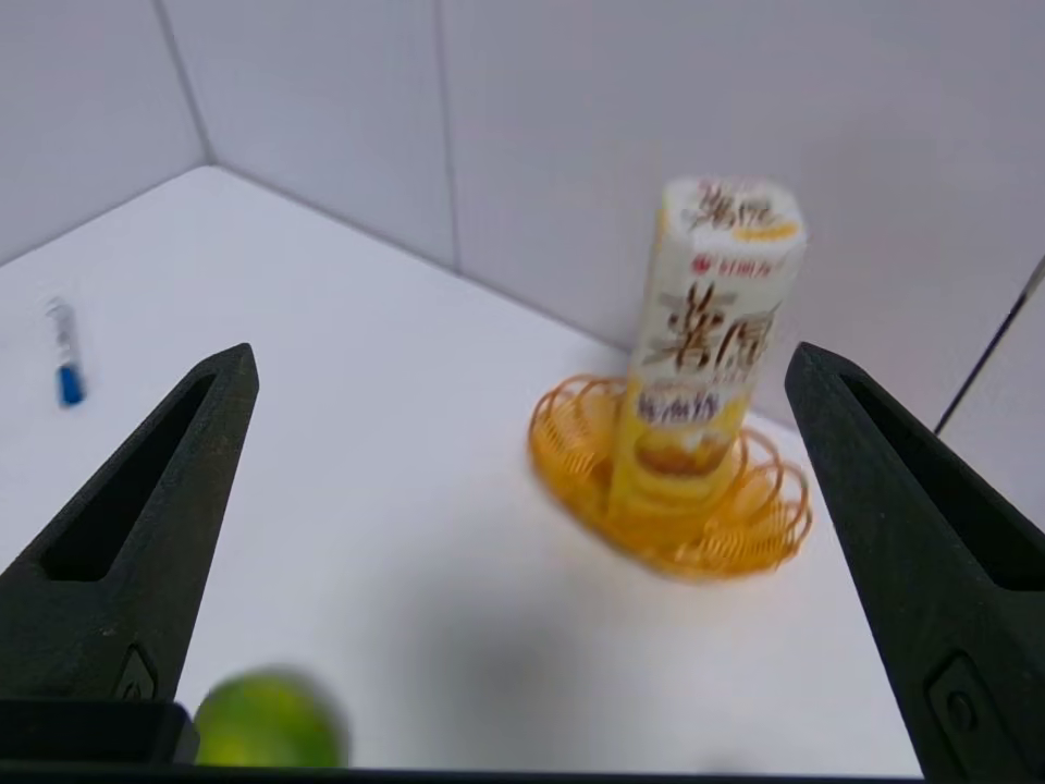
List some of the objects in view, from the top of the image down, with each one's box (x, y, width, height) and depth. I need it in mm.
1. yellow snack box: [610, 179, 197, 348], 290 mm
2. blue marker: [48, 297, 37, 110], 584 mm
3. orange woven basket: [529, 376, 283, 204], 425 mm
4. green ball: [194, 670, 152, 98], 340 mm

